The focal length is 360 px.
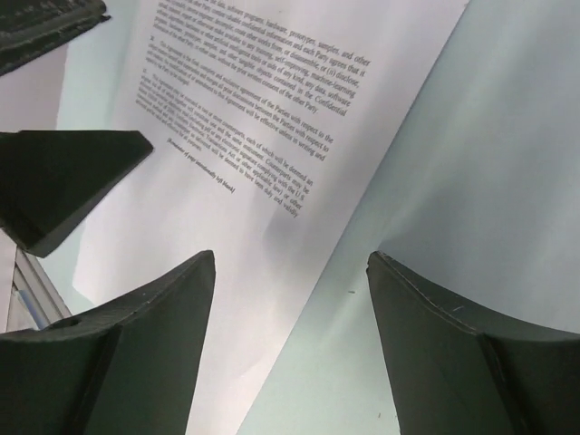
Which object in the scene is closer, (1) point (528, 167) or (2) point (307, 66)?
(1) point (528, 167)

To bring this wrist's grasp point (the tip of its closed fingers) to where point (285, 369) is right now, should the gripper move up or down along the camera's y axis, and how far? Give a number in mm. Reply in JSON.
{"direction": "down", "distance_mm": 58}

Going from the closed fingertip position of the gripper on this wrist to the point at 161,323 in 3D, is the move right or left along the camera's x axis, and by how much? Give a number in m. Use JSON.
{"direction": "left", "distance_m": 0.033}

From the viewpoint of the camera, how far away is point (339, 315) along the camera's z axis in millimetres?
158

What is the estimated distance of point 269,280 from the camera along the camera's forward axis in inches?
7.18

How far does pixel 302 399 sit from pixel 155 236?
0.146 meters

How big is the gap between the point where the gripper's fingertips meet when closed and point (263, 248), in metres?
0.038

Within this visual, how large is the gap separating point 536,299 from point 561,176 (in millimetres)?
40

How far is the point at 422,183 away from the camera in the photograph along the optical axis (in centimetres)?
13.4

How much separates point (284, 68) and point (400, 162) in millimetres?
76

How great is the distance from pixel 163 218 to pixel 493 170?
0.646ft

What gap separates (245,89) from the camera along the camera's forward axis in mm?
187

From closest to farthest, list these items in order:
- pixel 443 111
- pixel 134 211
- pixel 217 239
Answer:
pixel 443 111 → pixel 217 239 → pixel 134 211

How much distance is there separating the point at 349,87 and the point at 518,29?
6.2cm

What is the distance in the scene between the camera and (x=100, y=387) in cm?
6.4

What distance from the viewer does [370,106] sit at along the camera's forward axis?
0.476 feet

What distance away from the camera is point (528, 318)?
0.115 meters

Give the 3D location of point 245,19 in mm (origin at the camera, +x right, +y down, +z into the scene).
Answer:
(-26, -105, 184)

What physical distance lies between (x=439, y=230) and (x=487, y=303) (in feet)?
0.097

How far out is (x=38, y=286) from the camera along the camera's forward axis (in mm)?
393

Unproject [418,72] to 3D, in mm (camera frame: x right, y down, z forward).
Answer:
(47, -56, 133)

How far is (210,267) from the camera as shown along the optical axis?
14.5cm

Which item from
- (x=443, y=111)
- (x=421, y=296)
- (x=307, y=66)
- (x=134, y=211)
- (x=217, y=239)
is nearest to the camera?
(x=421, y=296)

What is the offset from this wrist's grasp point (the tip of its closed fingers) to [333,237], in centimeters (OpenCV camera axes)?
(1.9, -0.9, 0.9)

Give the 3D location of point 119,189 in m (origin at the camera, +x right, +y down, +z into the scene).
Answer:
(-0.136, -0.024, 0.274)

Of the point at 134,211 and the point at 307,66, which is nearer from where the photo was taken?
the point at 307,66
